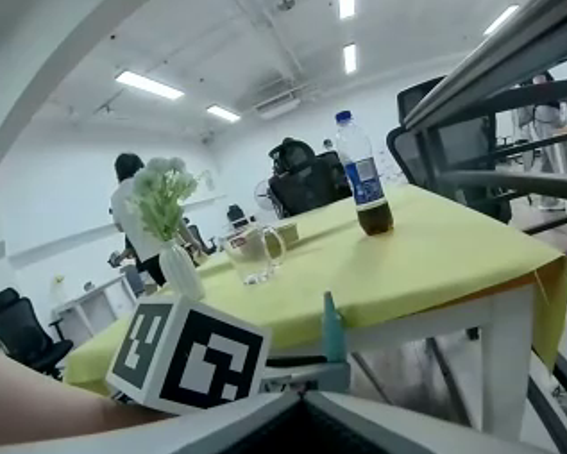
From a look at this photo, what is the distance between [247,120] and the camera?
20.088 ft

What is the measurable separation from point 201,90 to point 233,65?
797 mm

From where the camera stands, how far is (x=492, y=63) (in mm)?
325

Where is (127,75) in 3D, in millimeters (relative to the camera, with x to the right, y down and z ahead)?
(-1806, -1793, 2799)

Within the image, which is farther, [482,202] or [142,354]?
[482,202]

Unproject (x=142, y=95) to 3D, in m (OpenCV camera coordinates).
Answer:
(-2.330, -2.212, 4.106)

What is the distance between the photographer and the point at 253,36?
3969mm

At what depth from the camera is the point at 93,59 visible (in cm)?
284.6

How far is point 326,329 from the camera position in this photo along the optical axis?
24.7 cm

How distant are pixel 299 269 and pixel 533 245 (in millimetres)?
336

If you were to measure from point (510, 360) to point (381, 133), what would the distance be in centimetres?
603.1

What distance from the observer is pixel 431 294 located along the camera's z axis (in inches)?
9.02

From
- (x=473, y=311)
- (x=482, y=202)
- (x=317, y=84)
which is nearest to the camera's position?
(x=473, y=311)

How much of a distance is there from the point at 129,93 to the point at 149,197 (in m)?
4.513

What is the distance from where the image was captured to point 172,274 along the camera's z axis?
48.2cm

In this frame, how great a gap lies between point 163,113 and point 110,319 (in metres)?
3.846

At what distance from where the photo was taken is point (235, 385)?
137mm

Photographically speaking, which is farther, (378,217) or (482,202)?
(482,202)

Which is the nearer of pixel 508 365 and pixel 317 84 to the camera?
pixel 508 365

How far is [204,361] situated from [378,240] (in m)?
0.379

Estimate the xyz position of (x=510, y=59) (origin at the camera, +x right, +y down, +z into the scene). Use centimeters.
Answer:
(31.0, -24.8, 28.3)

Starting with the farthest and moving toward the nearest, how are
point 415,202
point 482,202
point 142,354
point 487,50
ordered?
point 482,202
point 415,202
point 487,50
point 142,354

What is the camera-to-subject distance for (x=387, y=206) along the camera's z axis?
1.562 feet
